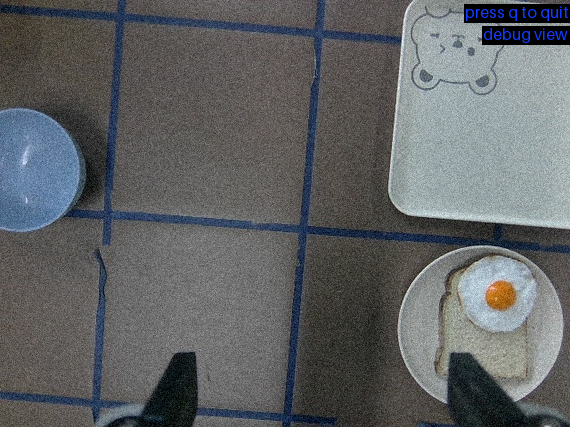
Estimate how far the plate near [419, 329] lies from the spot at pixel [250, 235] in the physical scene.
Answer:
23.6 centimeters
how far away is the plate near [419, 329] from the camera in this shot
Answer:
50.4 centimeters
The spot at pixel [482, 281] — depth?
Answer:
48.4 centimeters
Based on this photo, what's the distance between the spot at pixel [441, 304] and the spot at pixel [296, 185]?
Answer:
22.8 centimeters
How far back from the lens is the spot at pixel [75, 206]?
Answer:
50.1 centimeters
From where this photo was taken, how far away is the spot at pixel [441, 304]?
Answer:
50.1 centimeters
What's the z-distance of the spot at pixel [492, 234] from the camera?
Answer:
50.9 centimeters
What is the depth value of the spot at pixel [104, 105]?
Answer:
49.8 centimeters
